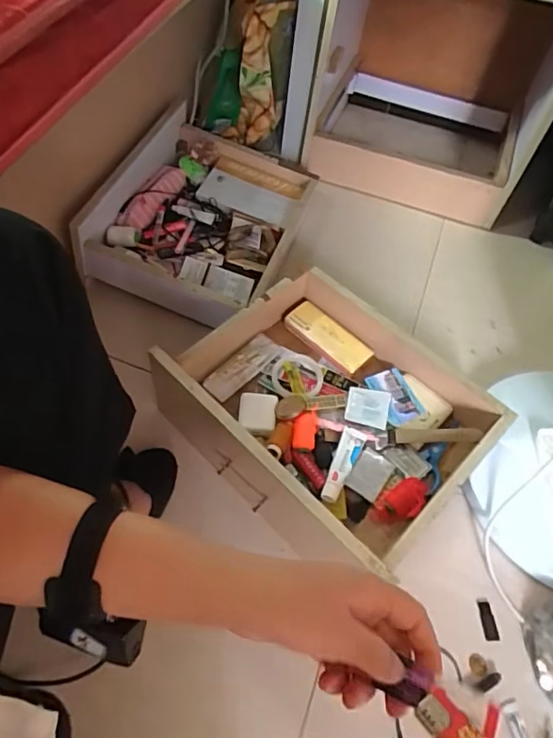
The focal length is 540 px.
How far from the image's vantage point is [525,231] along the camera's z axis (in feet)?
3.636

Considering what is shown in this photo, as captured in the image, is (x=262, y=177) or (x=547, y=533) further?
(x=262, y=177)

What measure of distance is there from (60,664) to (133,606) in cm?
35.8

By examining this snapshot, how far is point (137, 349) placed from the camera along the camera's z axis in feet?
2.813

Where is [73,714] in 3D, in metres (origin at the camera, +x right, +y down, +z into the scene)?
(-0.230, 0.386, 0.614)

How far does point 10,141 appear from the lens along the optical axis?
1.886 ft

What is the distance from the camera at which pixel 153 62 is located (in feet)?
2.867

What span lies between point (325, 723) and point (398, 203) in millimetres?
918

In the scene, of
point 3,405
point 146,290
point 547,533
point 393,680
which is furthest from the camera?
point 146,290

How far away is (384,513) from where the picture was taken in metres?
0.728

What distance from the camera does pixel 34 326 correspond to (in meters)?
0.449

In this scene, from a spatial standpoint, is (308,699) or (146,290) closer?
(308,699)

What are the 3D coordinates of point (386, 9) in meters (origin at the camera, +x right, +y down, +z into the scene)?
(0.228, -0.751, 1.087)

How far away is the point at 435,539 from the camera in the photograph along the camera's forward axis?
2.576 feet

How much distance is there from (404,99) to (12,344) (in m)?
1.135

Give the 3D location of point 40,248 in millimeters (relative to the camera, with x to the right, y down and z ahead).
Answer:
(-194, -100, 423)

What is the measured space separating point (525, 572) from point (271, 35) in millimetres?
964

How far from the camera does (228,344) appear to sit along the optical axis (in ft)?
2.580

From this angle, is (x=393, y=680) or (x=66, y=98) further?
(x=66, y=98)

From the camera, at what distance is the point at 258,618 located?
33.2 cm

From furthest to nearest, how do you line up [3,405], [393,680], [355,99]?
[355,99] → [3,405] → [393,680]

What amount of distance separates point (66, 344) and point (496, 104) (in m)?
1.142
